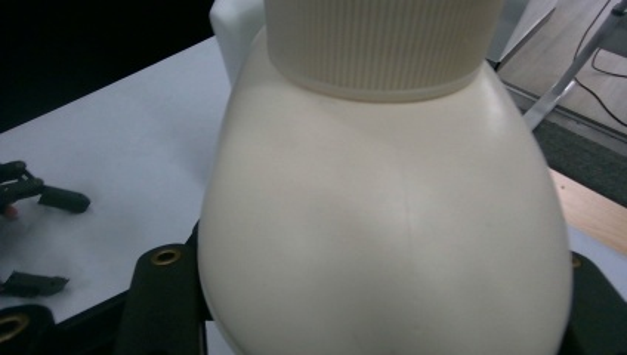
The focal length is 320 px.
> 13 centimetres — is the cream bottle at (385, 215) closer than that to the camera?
yes
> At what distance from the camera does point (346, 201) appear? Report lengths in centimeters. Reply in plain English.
Depth: 5.9 centimetres.
